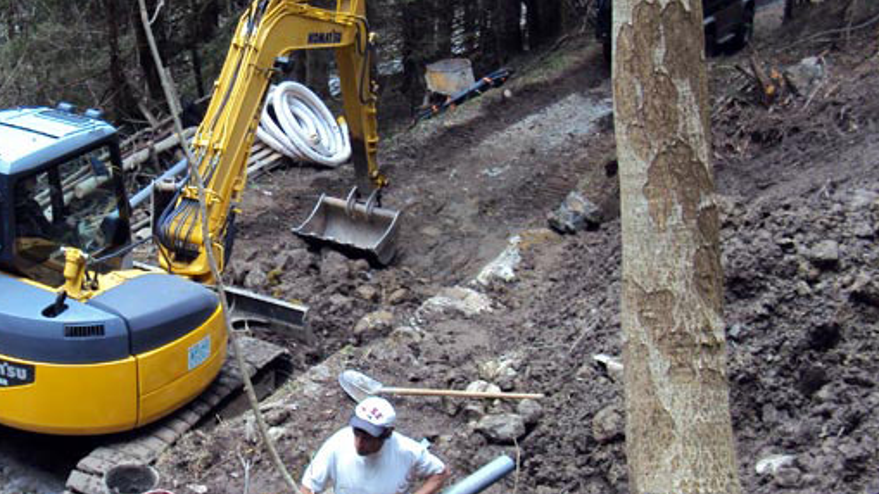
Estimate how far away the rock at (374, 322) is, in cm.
916.0
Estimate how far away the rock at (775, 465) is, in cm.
550.2
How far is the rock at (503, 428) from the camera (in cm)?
664.1
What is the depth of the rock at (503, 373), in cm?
747.3
